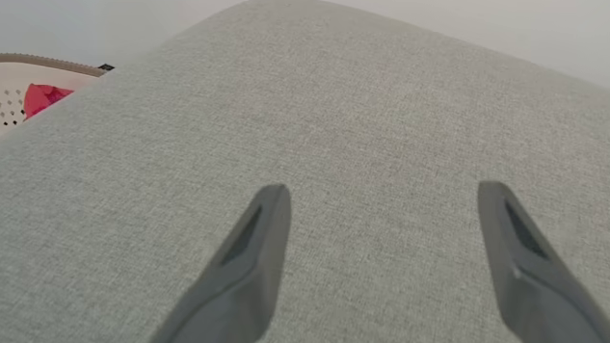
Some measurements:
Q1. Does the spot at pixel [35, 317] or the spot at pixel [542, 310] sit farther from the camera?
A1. the spot at pixel [35, 317]

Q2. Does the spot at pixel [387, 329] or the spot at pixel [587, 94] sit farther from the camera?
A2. the spot at pixel [587, 94]

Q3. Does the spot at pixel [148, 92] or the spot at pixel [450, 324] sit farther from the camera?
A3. the spot at pixel [148, 92]

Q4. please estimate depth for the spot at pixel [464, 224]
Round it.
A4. approximately 10 inches

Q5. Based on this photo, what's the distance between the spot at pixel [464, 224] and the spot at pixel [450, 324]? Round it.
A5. approximately 2 inches

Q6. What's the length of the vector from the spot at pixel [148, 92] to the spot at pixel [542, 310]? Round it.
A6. approximately 12 inches

